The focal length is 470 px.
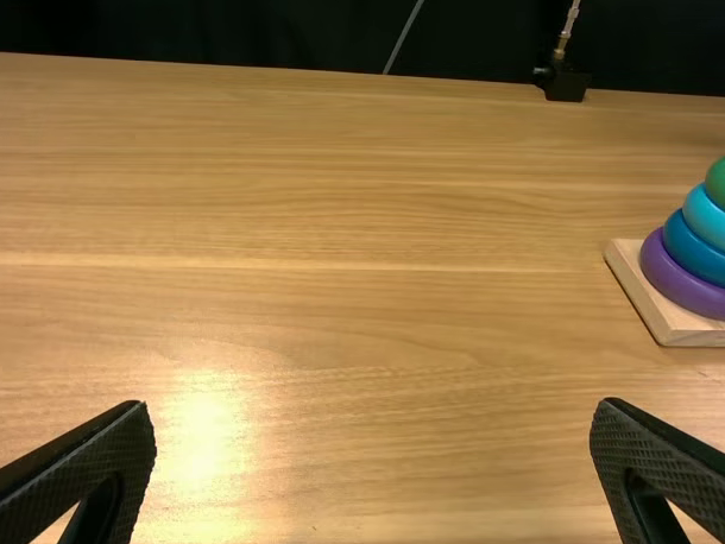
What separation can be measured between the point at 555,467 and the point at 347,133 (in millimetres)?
344

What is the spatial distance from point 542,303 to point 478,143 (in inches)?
8.51

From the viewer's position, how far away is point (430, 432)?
22.9 cm

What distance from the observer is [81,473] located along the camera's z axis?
6.5cm

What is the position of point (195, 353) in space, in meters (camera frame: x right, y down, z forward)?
(-0.091, 0.044, 0.254)

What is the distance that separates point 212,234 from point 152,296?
6.5 centimetres

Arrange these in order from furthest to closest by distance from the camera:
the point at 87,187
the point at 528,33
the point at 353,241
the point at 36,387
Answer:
the point at 528,33 > the point at 87,187 > the point at 353,241 > the point at 36,387

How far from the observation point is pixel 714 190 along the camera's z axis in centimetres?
25.2

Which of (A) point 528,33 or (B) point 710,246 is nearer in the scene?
(B) point 710,246

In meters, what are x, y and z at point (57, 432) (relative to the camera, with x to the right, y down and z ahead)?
(-0.142, 0.075, 0.216)

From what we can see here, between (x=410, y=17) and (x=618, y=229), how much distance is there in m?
0.344

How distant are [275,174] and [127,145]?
0.452ft

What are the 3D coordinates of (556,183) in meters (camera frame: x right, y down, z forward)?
(0.174, -0.079, 0.412)

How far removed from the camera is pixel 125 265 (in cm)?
30.0

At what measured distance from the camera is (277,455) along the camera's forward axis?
21.6cm

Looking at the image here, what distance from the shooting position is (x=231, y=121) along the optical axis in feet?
1.491

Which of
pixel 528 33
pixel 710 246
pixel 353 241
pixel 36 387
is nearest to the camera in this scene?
pixel 36 387

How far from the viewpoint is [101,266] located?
0.297 meters

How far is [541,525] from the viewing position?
200 mm

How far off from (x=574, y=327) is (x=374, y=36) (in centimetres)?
44.0

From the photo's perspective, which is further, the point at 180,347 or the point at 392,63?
the point at 392,63

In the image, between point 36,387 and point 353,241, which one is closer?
point 36,387

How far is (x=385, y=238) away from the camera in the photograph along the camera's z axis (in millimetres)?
340
